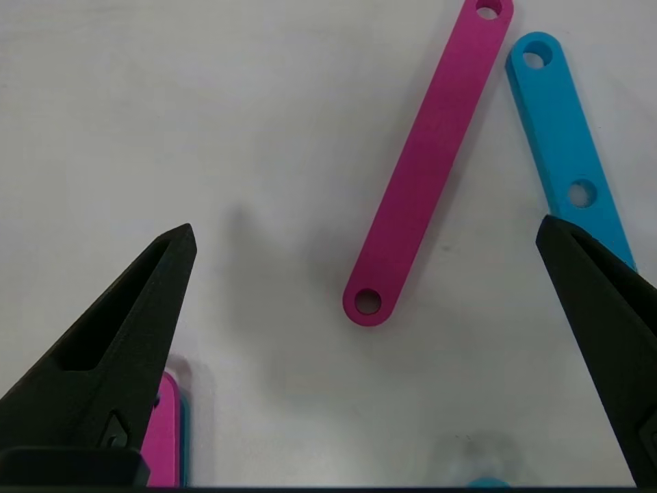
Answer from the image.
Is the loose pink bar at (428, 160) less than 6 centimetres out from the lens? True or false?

False

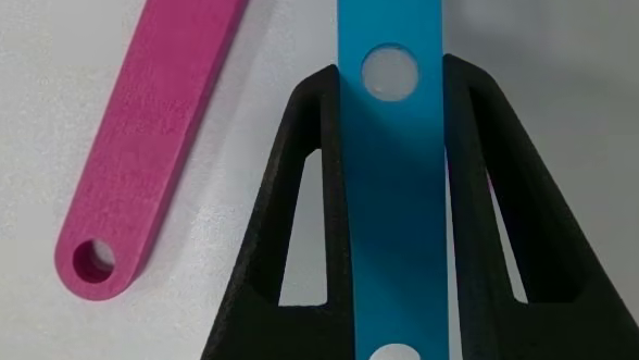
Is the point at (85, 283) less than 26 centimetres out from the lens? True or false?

True

